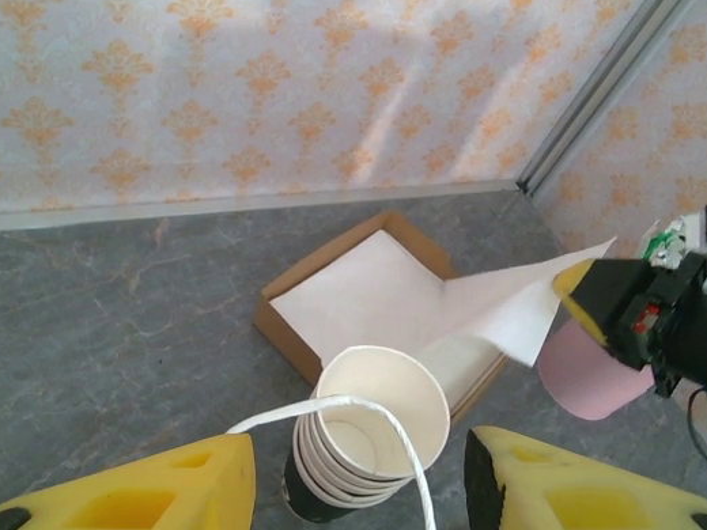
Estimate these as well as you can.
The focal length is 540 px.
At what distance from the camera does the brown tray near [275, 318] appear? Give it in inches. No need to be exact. 20
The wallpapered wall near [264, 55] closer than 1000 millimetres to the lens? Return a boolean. True
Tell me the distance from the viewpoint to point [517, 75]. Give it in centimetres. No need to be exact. 70
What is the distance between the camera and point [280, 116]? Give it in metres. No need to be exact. 0.61
